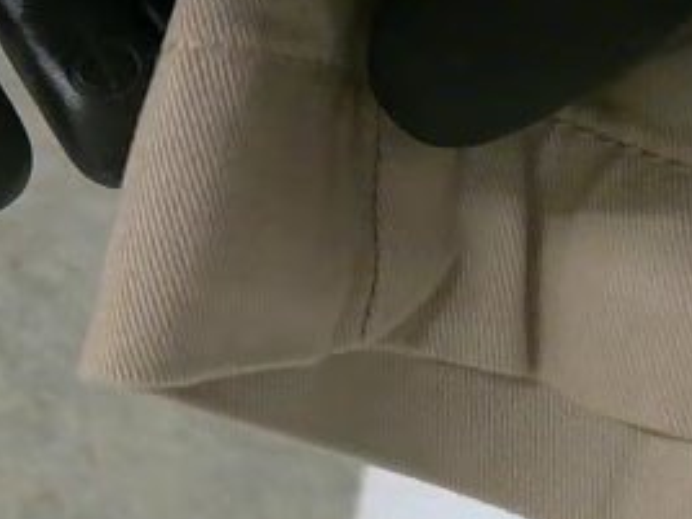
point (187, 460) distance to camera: 0.552 m
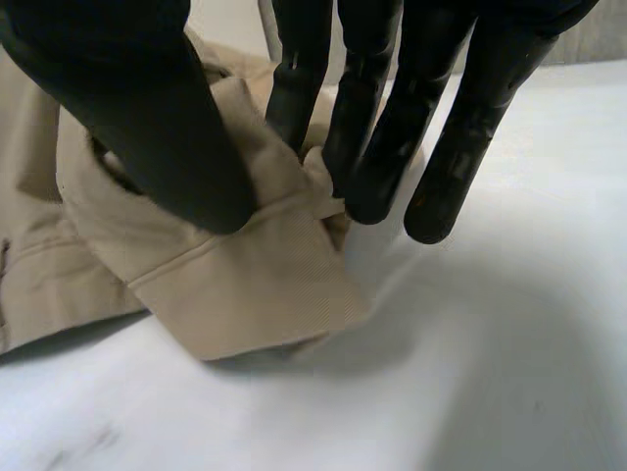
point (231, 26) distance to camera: 0.752 m
